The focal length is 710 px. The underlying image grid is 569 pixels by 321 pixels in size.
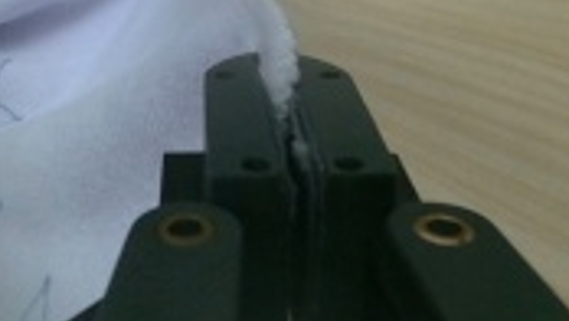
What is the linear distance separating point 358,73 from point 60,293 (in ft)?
0.346

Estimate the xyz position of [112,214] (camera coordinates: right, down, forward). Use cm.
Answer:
(-4.5, 1.4, 18.3)

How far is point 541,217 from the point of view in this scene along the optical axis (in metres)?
0.184

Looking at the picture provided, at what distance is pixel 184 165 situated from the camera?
0.093 metres

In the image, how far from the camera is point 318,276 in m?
0.084

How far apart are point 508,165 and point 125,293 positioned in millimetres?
148

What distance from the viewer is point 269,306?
0.086 metres

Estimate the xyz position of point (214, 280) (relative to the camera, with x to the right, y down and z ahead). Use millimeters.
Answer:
(-7, 11, 66)

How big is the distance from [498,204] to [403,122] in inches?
1.34

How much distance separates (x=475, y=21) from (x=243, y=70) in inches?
5.02

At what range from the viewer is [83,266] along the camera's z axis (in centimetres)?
18.1

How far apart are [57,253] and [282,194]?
0.395 feet

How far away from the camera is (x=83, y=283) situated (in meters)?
0.179

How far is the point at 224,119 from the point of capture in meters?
0.092

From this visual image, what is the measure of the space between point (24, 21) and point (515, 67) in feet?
0.491

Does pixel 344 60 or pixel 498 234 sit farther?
pixel 344 60

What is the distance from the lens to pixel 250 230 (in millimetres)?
82

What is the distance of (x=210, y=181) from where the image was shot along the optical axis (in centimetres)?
8.1

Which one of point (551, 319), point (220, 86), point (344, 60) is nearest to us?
point (551, 319)

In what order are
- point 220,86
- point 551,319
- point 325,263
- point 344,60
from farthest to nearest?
point 344,60, point 220,86, point 325,263, point 551,319

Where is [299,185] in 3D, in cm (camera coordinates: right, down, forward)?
(0.2, 0.3, 9.1)

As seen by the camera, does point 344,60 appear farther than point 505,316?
Yes
